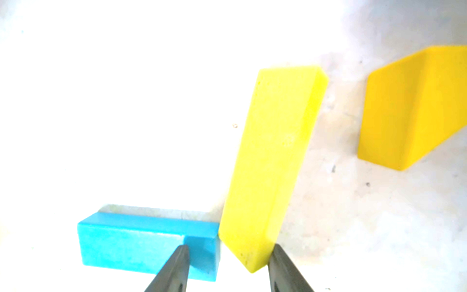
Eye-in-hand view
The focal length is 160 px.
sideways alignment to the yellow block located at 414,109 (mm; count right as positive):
66
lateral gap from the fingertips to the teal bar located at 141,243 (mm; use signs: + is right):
-54
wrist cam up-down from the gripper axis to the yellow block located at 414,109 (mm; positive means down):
-75
